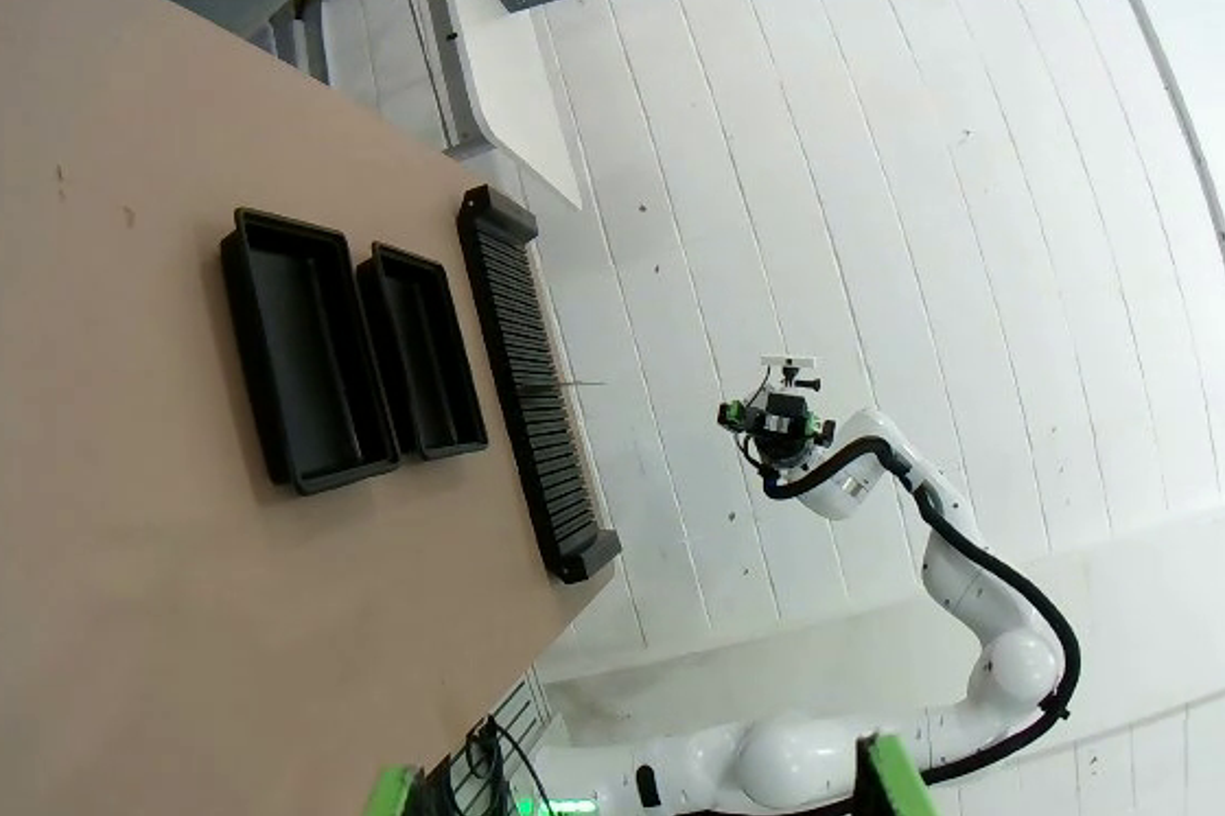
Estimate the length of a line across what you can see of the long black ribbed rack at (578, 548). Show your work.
Physical size ≈ 47.8 cm
Edge pixels: (484, 186), (587, 577)
Size in the image = √((587 − 484)² + (577 − 186)²) = 404 px
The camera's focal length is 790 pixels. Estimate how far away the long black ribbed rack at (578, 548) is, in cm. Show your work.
Depth = focal length × physical size ÷ size in the image = 790 × 47.8 ÷ 404 = 93.5 cm
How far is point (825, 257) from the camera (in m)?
1.957
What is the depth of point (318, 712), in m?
0.448
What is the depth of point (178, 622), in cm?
35.1
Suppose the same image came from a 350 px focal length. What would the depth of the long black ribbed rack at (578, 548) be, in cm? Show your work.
Depth = focal length × physical size ÷ size in the image = 350 × 47.8 ÷ 404 = 41.4 cm
